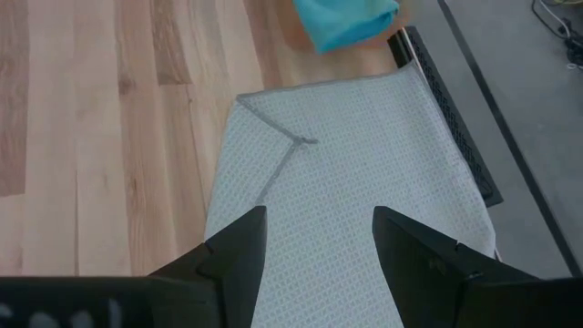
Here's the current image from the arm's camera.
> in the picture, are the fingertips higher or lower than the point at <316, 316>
In the picture, the fingertips appear higher than the point at <316, 316>.
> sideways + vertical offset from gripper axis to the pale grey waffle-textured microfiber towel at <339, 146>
You'd move 5.0 centimeters to the right and 5.8 centimeters down.
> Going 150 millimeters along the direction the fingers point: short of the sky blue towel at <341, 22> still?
yes
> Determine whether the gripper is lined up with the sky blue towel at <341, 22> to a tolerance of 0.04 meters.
no
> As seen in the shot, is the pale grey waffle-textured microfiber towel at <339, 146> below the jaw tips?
No.
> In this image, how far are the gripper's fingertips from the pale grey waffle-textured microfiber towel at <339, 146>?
My estimate: 29.1 centimeters.
